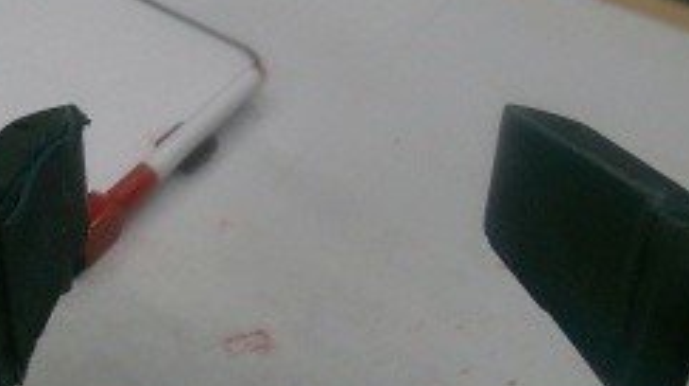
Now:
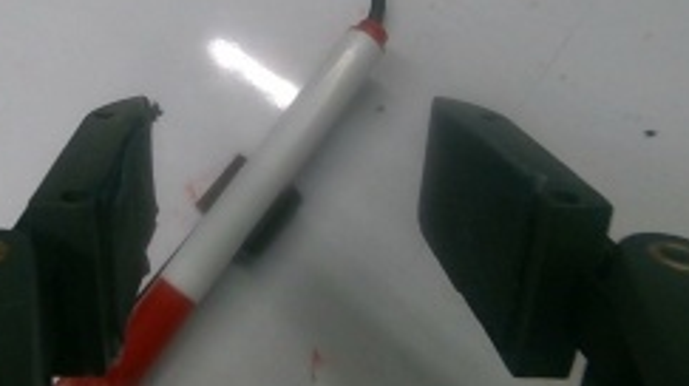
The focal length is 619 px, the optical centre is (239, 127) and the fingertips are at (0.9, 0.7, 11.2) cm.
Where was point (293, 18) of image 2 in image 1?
[203, 68]
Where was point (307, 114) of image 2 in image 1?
[219, 105]
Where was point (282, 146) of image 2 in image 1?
[204, 116]
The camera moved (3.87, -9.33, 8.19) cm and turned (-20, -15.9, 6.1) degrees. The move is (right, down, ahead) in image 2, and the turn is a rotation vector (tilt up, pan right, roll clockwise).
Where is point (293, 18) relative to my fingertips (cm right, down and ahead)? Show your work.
Match in image 1: (203, 68)
Lens distortion: small
Corrected for the turn = (203, 68) rotated by (20, 15.9, -6.1) degrees = (364, -178)
Disparity in y = -178 - 18 = -196 px
Pixels from centre = -178 - 127 = -305 px
Depth = (focal length * move down - pixels from centre * move ahead) / disparity = (619 * (-9.33) - (-305) * 8.19) / (-196) = (-5775.27 - (-2497.95)) / (-196) = -3277.32 / (-196) = 16.7 cm
Right of the camera = (x - centre x) * depth / focal length = (293 - 239) * 16.7 / 619 = 1.5 cm
Down from the camera = (y - centre y) * depth / focal length = (18 - 127) * 16.7 / 619 = -2.9 cm
From the fingertips = (right, down, depth) - fingertips = (1.5, -2.9, 16.7) - (0.9, 0.7, 11.2) = (0.6, -3.6, 5.5) cm
Between the fingers? no
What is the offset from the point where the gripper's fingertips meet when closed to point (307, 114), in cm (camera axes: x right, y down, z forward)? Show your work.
Match in image 1: (219, 105)
Lens distortion: small
Corrected for the turn = (219, 105) rotated by (20, 15.9, -6.1) degrees = (386, -136)
Disparity in y = -136 - 114 = -250 px
Pixels from centre = -136 - 127 = -263 px
Depth = (focal length * move down - pixels from centre * move ahead) / disparity = (619 * (-9.33) - (-263) * 8.19) / (-250) = (-5775.27 - (-2153.97)) / (-250) = -3621.3 / (-250) = 14.5 cm
Right of the camera = (x - centre x) * depth / focal length = (307 - 239) * 14.5 / 619 = 1.6 cm
Down from the camera = (y - centre y) * depth / focal length = (114 - 127) * 14.5 / 619 = -0.3 cm
From the fingertips = (right, down, depth) - fingertips = (1.6, -0.3, 14.5) - (0.9, 0.7, 11.2) = (0.7, -1.0, 3.3) cm
Between the fingers? no
